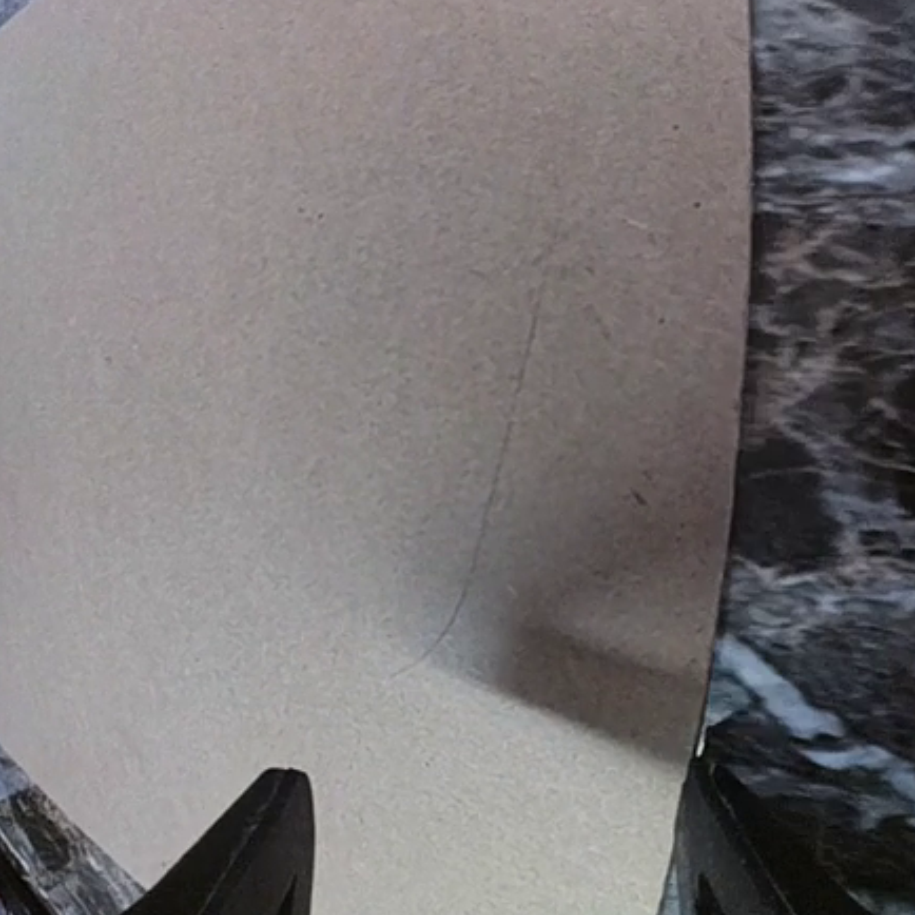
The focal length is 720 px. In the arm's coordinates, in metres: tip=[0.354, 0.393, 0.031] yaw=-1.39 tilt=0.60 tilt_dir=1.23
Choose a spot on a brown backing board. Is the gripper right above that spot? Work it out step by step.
Brown backing board: pixel (317, 258)
Where the gripper would land: (548, 752)
Offset right in the picture: about -0.043 m
Offset up in the picture: about 0.078 m
Picture right, in the arm's axes = (cos(yaw), sin(yaw)) = (cos(-1.39), sin(-1.39)) = (0.180, -0.984)
Picture up, in the arm's axes = (-sin(yaw), cos(yaw)) = (0.984, 0.180)
Move = offset right * picture right + offset up * picture up = -0.043 * (0.180, -0.984) + 0.078 * (0.984, 0.180) = (0.069, 0.056) m
Target = tip + move = (0.354, 0.393) + (0.069, 0.056) = (0.423, 0.449) m
Length of the move = sqrt(0.069^2 + 0.056^2) = 0.089 m
Lined up (within 0.02 m)? 0.089 >= 0.02, so no
